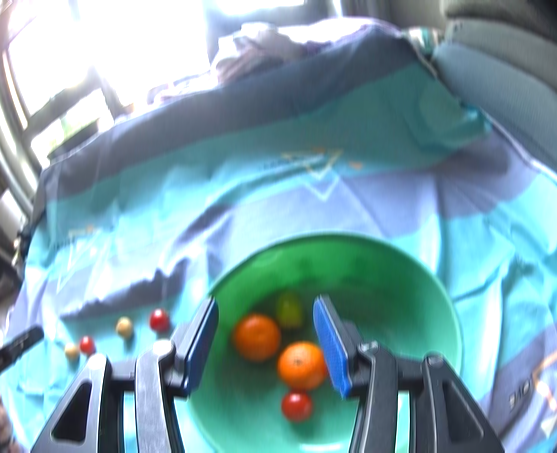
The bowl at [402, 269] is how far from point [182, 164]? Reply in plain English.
50.0cm or so.
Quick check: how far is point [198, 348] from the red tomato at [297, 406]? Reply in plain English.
Best guess: 12.4cm.
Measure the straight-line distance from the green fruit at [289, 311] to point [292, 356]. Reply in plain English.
Just about 5.0cm.
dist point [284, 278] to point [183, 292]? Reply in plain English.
Roughly 12.7cm.
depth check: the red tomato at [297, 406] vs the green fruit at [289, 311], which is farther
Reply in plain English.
the green fruit
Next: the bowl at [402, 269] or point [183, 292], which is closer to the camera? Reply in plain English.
The nearer one is the bowl at [402, 269].
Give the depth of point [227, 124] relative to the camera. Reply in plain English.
I'd say 52.6cm.
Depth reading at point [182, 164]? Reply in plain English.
50.8cm.
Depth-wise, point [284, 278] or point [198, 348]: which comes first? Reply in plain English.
point [198, 348]
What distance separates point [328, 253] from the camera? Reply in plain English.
Looks like 22.3cm.
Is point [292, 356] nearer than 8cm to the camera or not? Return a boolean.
false
